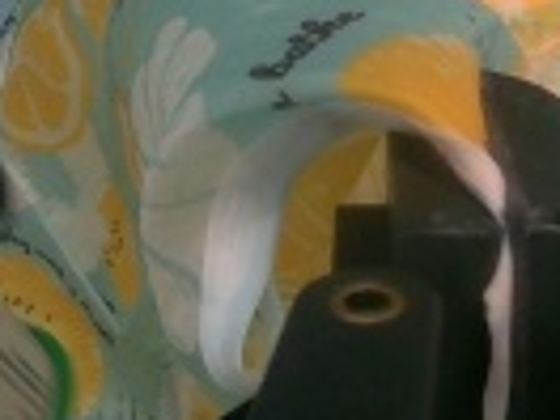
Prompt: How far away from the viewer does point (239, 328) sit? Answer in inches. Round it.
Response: 5 inches.

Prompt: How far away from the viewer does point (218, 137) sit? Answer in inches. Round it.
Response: 5 inches.

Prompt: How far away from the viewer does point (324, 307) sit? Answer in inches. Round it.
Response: 3 inches.

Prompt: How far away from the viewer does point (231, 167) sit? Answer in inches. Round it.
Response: 5 inches.

